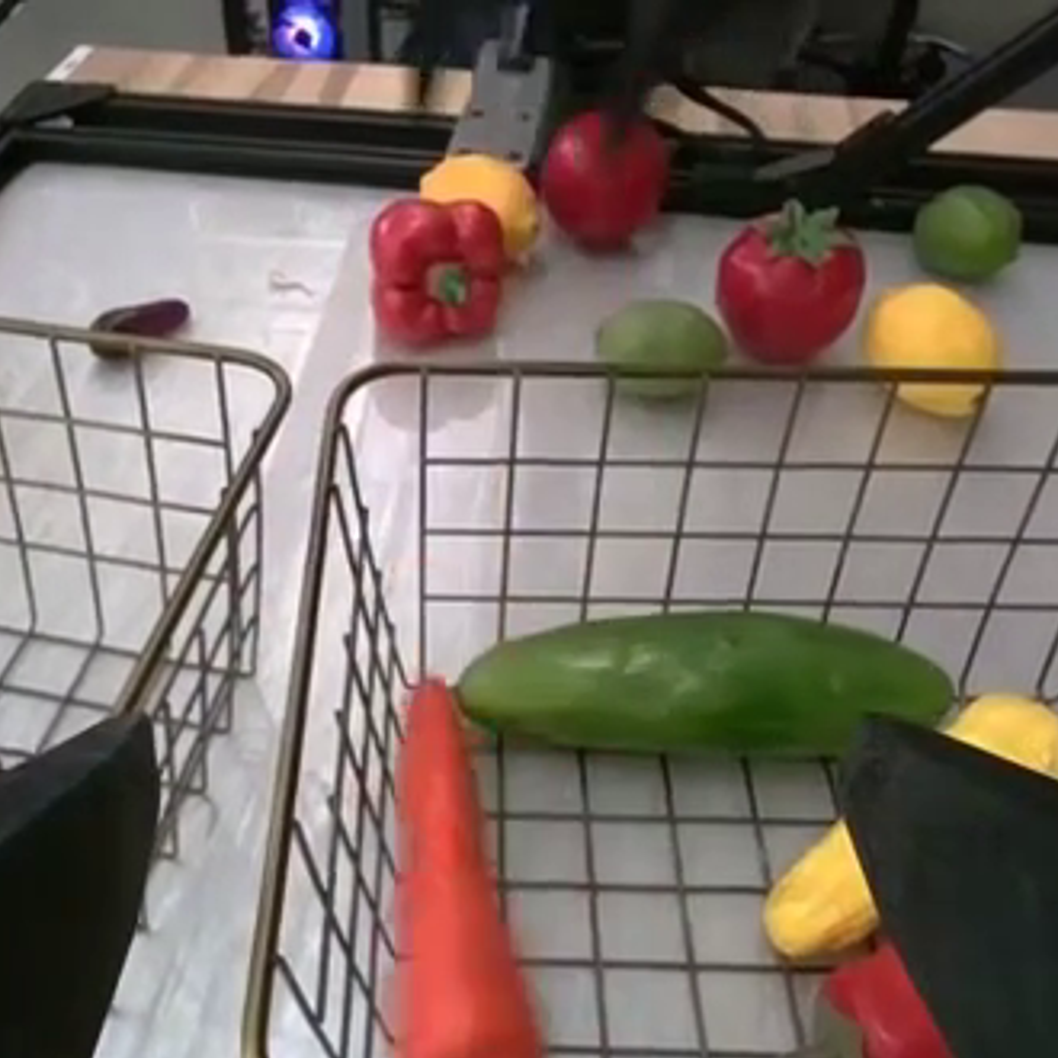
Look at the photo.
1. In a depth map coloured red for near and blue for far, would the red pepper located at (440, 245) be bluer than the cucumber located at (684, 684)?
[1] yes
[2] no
[1] yes
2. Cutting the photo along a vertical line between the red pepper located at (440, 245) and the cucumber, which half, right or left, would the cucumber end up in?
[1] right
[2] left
[1] right
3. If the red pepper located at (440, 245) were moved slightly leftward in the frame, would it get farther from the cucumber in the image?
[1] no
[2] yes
[2] yes
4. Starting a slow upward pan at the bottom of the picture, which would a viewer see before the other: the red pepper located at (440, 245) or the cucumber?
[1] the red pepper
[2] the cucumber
[2] the cucumber
